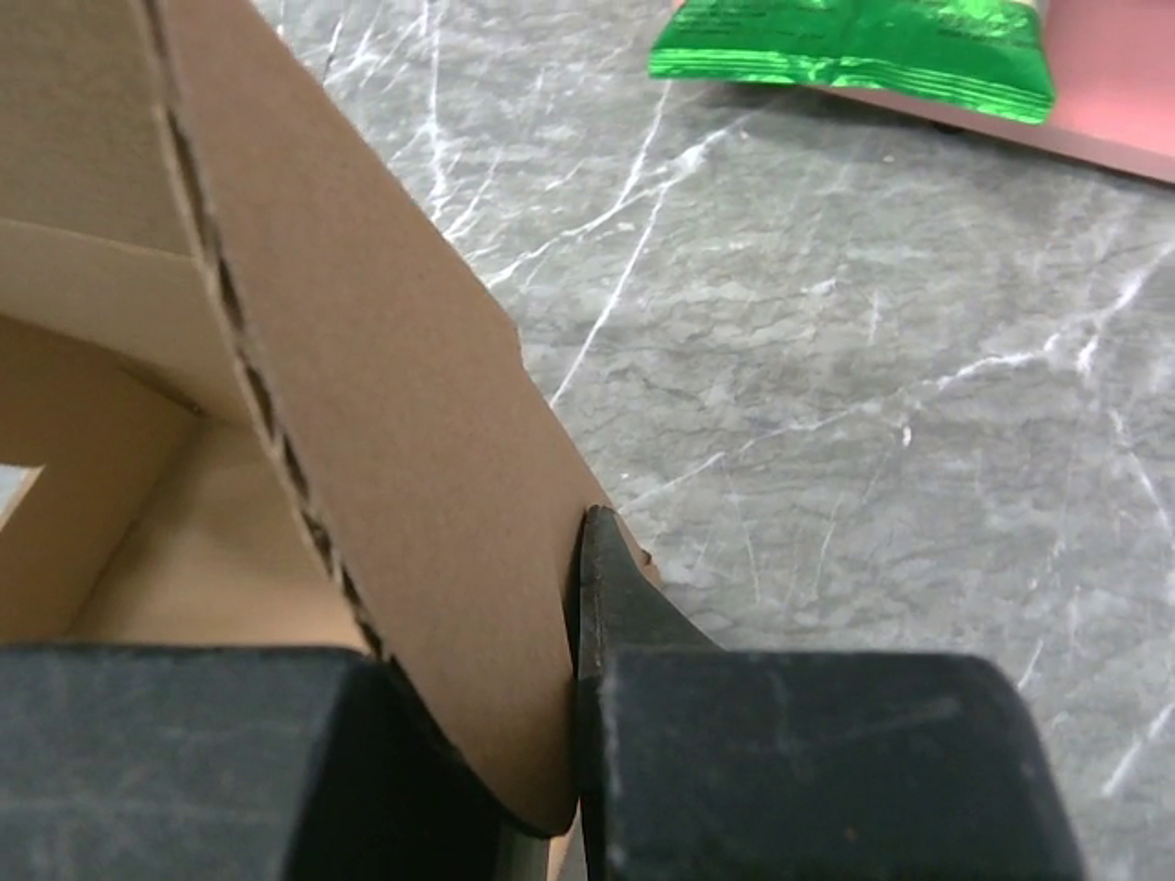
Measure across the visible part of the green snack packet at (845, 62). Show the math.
Physical span ≈ 17.7 cm
Edge pixels: (649, 62), (1045, 62)
Span in the image = 1045 − 649 = 396 px
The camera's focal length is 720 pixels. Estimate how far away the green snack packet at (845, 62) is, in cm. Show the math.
Depth = focal length × physical span / span in the image = 720 × 17.7 / 396 = 32.2 cm
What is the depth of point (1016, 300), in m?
0.34
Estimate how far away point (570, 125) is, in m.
0.41
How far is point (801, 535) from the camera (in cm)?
31.7
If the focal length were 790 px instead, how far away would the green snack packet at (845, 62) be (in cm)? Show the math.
Depth = focal length × physical span / span in the image = 790 × 17.7 / 396 = 35.3 cm
